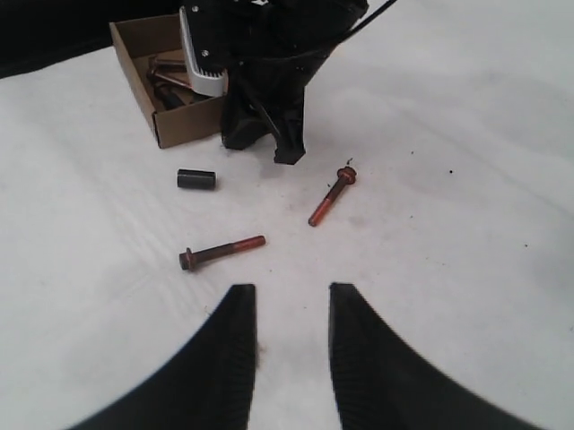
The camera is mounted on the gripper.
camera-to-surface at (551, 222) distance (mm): 432
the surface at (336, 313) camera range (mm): 101
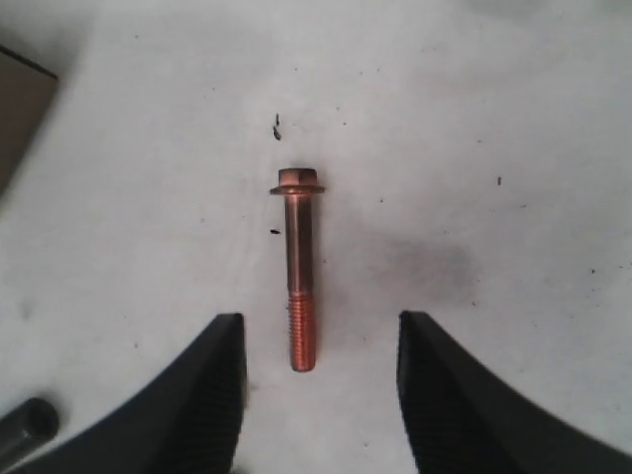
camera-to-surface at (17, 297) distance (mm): 208
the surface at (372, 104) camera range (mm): 192
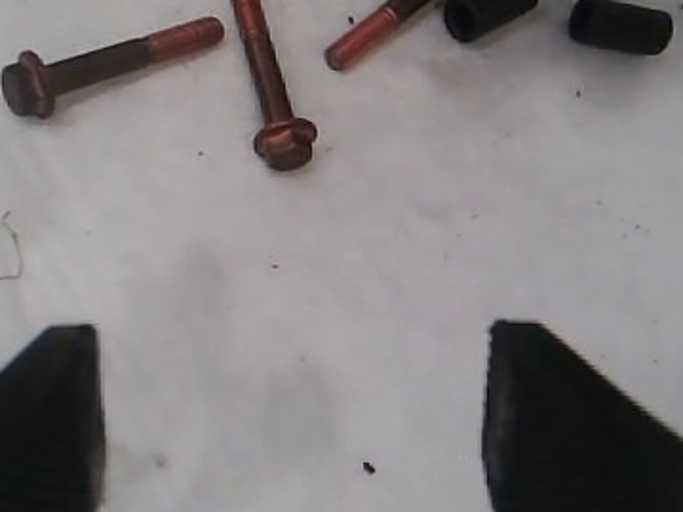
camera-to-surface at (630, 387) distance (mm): 305
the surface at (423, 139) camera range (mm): 315
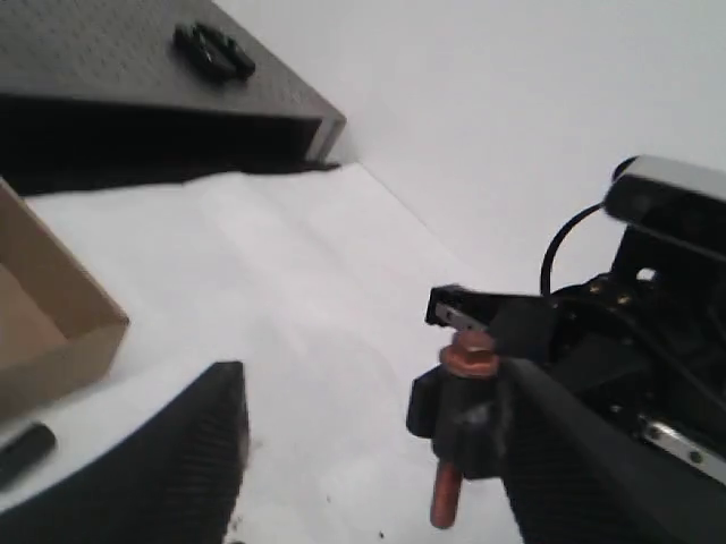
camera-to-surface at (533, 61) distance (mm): 736
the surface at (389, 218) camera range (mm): 821
